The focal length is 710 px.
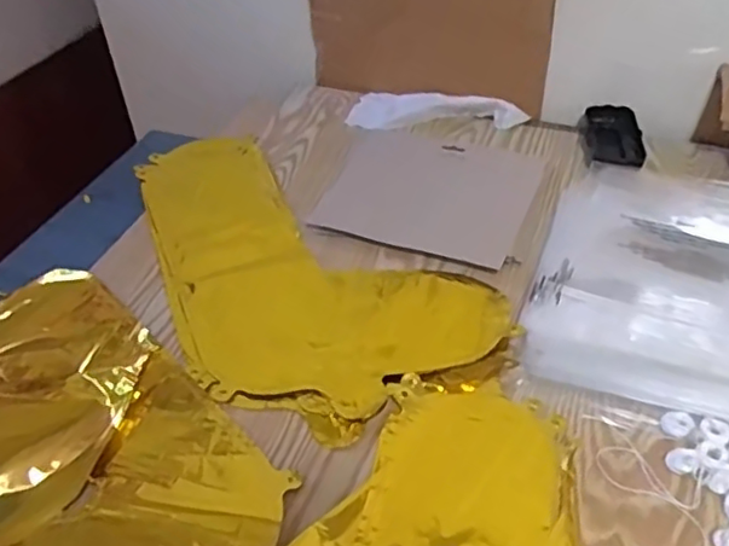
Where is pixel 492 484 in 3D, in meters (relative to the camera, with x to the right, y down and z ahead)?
(0.085, 0.142, 0.478)

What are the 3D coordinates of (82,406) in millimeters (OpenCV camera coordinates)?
(-209, 99, 523)

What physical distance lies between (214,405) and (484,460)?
20.1cm

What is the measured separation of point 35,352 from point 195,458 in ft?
0.623

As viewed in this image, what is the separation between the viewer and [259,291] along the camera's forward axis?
2.056 feet

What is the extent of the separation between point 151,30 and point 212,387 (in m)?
0.750

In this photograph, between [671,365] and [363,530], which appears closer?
[363,530]

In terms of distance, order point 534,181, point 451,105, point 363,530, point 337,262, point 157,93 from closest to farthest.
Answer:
point 363,530, point 337,262, point 534,181, point 451,105, point 157,93

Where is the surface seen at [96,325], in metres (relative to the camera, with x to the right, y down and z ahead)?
(-0.232, 0.045, 0.610)

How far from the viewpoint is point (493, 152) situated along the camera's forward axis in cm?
76.9

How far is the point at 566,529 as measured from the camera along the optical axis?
0.420m

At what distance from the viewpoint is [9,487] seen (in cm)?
47.7

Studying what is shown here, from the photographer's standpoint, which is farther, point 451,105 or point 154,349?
point 451,105

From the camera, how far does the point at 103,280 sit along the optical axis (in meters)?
0.660

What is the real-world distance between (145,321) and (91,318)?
0.057 m

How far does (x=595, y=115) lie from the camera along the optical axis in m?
0.797

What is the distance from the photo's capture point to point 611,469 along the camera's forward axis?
48.4 centimetres

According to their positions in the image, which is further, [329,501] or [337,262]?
[337,262]

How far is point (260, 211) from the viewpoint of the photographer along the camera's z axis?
2.364 ft

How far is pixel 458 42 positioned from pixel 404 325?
1.373 feet

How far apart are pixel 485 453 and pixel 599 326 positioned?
0.490ft

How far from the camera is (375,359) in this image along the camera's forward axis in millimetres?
559

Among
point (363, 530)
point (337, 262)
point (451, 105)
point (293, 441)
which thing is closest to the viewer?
point (363, 530)
